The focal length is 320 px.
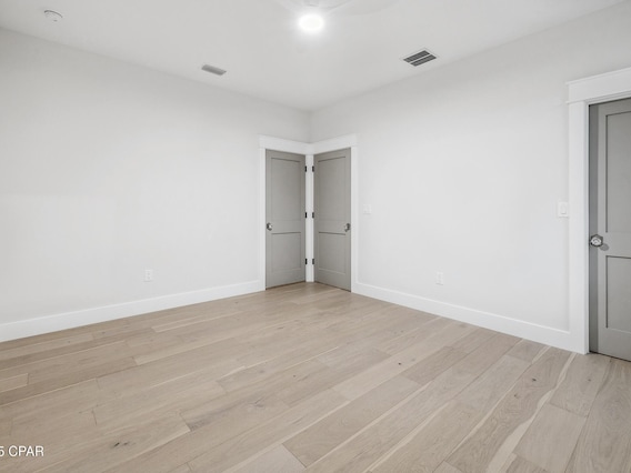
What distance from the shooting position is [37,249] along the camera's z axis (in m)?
3.10

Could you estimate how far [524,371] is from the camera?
7.88 ft

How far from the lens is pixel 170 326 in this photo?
333 cm

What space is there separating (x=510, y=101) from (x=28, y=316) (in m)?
4.98

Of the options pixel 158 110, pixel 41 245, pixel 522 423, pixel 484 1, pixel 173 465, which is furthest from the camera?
pixel 158 110

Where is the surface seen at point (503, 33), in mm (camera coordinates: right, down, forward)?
(1697, -1825, 2900)

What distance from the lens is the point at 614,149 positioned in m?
2.56

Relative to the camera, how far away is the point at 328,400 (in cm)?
204

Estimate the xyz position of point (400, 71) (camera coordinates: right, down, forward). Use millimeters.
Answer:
(978, -1893, 3710)

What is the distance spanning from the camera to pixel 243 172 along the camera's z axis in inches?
180

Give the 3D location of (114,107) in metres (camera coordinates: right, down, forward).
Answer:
(-2.14, -1.38, 3.49)

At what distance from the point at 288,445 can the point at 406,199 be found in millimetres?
3060

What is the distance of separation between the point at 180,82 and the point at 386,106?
256 cm

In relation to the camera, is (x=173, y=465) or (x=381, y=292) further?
(x=381, y=292)

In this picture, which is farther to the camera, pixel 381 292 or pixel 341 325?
pixel 381 292

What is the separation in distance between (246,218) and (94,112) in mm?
2064

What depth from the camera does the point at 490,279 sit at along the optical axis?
3.28m

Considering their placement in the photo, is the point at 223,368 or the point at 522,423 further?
the point at 223,368

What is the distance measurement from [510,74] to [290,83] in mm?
2442

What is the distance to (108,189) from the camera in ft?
11.4

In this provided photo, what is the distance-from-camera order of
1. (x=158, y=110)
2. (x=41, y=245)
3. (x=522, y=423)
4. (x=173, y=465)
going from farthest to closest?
(x=158, y=110)
(x=41, y=245)
(x=522, y=423)
(x=173, y=465)

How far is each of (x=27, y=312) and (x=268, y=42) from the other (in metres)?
3.41

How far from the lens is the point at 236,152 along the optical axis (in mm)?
4469
